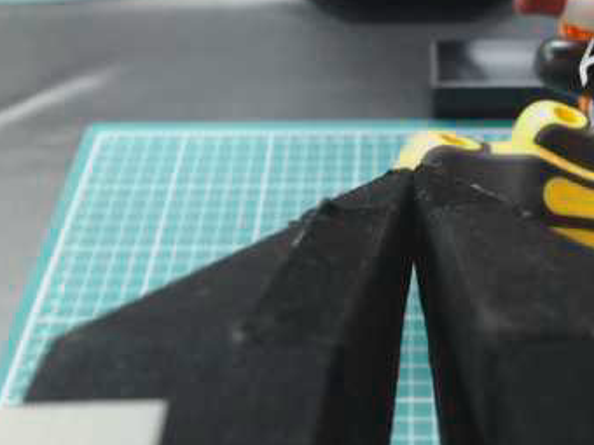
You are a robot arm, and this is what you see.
real distance the spot at (439, 142) to the spot at (290, 290): 20.6cm.
camera-nearest of the spot at (385, 199) and the spot at (179, 370): The spot at (179, 370).
the spot at (304, 302) camera distance: 9.6cm.
nearest pick (the spot at (439, 142), the spot at (294, 46)): The spot at (439, 142).
